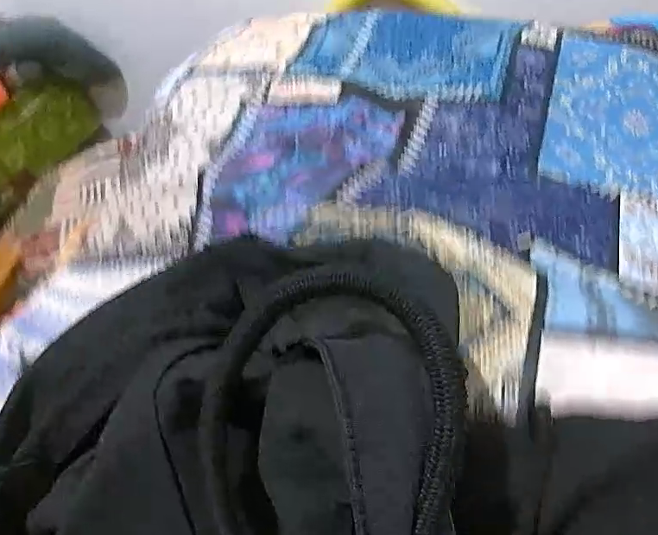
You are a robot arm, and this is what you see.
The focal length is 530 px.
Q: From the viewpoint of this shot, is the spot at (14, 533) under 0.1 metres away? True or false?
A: False
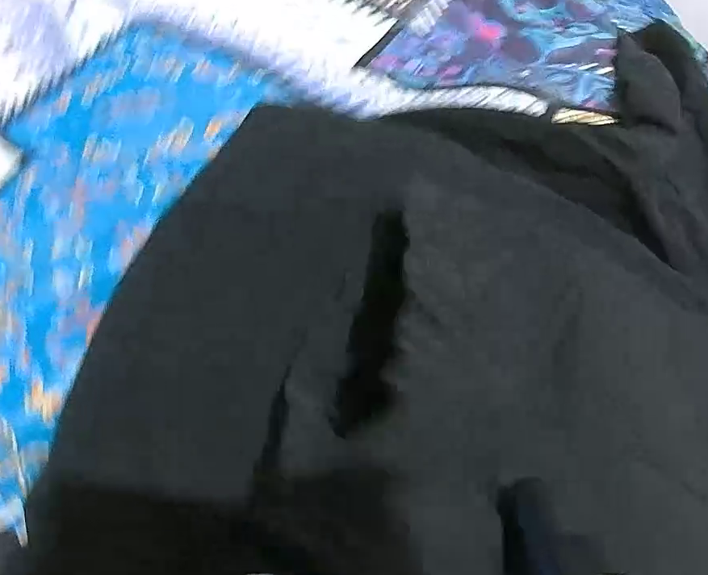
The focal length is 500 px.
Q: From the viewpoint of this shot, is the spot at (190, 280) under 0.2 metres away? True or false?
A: True
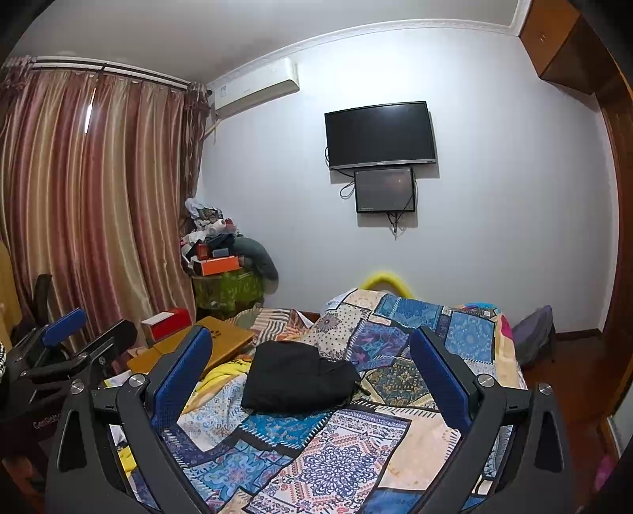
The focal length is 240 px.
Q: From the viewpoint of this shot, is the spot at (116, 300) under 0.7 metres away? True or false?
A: False
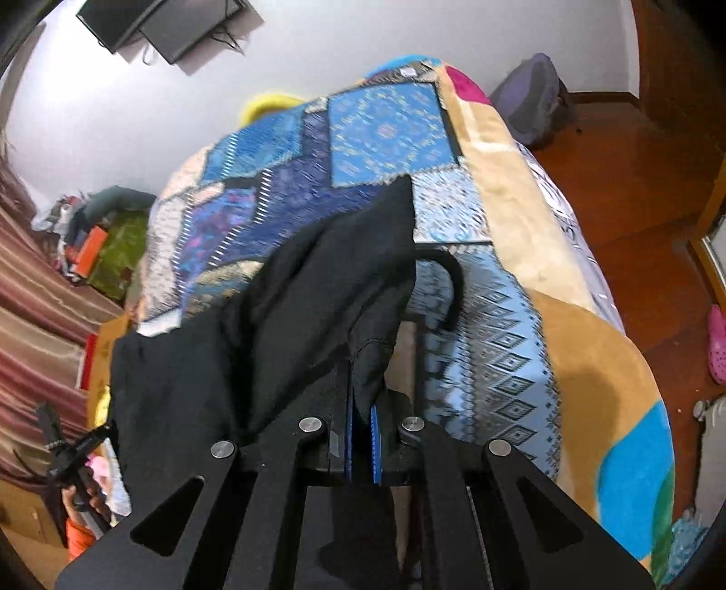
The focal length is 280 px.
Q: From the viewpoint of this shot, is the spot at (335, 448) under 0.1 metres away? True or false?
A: True
